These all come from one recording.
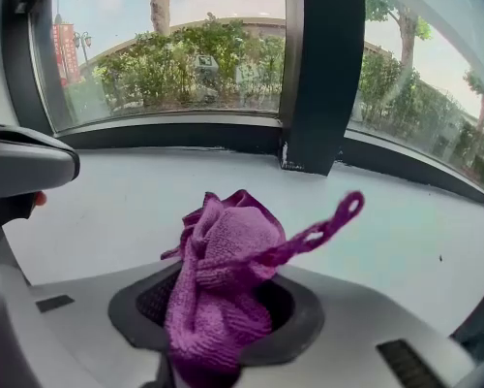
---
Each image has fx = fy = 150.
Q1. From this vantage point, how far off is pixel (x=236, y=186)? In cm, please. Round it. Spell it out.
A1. Eighteen centimetres

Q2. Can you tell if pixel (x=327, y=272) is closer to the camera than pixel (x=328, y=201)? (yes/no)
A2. Yes

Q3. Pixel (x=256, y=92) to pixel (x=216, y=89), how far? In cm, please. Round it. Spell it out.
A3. Eight centimetres

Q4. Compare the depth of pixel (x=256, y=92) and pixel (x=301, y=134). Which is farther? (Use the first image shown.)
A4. Pixel (x=256, y=92)

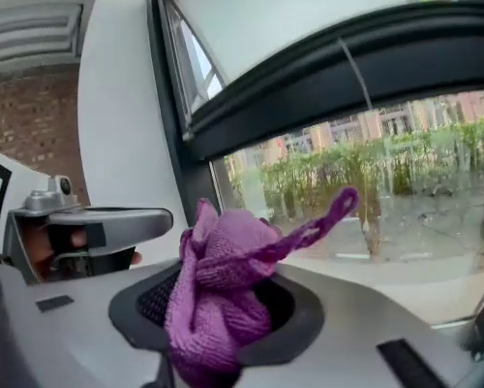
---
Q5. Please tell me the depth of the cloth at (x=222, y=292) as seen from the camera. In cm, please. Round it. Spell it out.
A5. Seven centimetres

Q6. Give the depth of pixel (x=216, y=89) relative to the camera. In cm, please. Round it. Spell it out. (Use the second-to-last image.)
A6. Twenty-five centimetres

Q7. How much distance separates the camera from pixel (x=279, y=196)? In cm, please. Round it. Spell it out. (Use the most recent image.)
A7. Forty-one centimetres

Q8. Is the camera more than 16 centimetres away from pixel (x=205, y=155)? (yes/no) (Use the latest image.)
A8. Yes

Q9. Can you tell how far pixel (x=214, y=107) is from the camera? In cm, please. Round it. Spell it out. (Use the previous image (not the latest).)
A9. Twenty-eight centimetres

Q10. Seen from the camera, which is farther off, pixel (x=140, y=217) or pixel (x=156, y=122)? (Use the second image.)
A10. Pixel (x=156, y=122)

